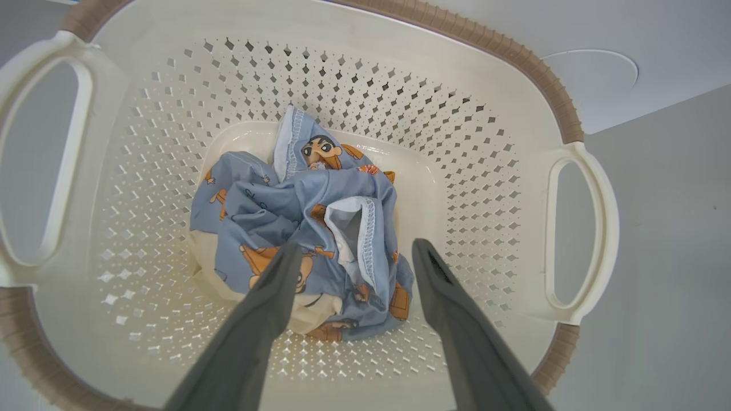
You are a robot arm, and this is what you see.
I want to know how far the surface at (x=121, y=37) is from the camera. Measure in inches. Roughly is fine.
5 inches

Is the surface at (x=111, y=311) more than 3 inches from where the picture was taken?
Yes

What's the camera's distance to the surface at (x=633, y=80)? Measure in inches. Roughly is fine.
9 inches

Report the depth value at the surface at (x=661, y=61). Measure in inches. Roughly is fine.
8 inches

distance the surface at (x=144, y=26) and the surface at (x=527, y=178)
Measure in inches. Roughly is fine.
10 inches

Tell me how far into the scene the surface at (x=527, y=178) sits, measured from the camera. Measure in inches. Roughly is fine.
8 inches

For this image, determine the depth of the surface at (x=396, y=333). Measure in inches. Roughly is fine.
9 inches

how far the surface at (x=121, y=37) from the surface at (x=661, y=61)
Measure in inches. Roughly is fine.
14 inches

